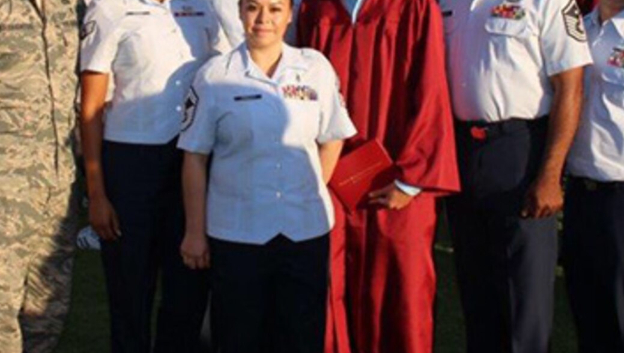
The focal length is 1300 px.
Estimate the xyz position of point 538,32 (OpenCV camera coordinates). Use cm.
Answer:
(86, -55, 498)

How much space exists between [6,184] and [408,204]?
152 cm

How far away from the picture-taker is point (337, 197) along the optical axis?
5042 millimetres

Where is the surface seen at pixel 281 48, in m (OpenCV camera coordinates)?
(-0.11, -0.47, 4.74)

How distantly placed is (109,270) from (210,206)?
0.74 m

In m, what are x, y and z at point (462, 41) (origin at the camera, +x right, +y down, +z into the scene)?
(0.59, -0.53, 5.15)

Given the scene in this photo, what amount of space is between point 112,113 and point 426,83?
4.07 feet

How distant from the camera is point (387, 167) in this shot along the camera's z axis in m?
4.96

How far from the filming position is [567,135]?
4.92m

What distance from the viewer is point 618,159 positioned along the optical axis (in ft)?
16.2

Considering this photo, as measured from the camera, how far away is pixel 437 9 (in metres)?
5.02

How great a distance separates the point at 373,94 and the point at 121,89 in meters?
0.99

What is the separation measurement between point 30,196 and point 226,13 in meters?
1.14

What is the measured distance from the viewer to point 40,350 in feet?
17.1

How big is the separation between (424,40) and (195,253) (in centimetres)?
118

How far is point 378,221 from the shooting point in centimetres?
508

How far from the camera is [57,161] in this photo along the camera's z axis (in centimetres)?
496

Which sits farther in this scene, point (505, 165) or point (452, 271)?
point (452, 271)

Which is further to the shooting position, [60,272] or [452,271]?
[452,271]

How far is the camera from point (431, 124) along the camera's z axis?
4.93m
